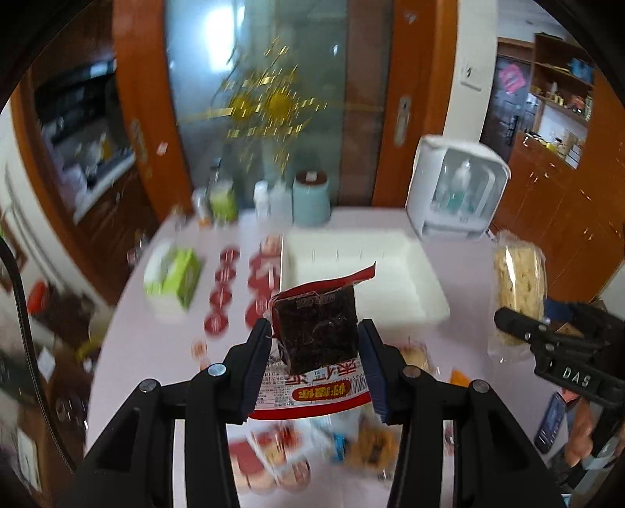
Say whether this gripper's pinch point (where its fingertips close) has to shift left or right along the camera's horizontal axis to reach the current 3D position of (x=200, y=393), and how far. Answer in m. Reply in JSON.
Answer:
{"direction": "left", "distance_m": 0.034}

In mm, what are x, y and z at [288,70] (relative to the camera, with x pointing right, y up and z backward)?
(-56, 499, -465)

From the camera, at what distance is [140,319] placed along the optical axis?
458 millimetres

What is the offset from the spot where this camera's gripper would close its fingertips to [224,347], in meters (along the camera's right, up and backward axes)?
(-0.169, -0.128, -0.302)

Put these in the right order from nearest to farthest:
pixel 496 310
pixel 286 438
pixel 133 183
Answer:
pixel 496 310, pixel 286 438, pixel 133 183

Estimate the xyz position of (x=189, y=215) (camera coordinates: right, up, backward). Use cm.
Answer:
(-41.5, 16.8, -73.8)

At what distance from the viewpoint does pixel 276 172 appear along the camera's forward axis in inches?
27.18

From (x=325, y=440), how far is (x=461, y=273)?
54.0 centimetres

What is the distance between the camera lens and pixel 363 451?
273mm

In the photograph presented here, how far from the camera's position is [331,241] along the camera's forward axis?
557 millimetres

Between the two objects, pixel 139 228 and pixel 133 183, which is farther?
pixel 139 228

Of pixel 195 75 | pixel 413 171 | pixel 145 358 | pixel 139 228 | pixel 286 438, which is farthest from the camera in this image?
pixel 139 228

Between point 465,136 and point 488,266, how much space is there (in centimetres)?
41.7

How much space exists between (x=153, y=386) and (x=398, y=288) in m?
0.543

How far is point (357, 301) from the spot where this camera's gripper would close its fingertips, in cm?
40.1

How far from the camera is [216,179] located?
59.2 cm

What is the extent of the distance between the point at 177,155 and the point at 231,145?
0.172 m

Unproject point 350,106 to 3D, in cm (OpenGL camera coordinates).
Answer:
(11.2, 44.1, -55.6)

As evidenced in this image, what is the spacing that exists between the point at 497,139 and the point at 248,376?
333.9 cm

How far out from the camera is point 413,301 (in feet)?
1.681

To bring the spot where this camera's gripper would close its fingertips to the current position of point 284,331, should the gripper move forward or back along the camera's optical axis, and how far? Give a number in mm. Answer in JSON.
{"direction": "back", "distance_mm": 24}

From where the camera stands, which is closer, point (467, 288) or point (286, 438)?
point (286, 438)

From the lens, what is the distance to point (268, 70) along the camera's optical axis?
0.462 meters

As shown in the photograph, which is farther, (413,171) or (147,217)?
(147,217)

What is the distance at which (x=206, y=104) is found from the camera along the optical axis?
51.4cm

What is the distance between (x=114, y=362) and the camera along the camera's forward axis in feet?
1.224

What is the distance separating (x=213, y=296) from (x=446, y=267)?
604 mm
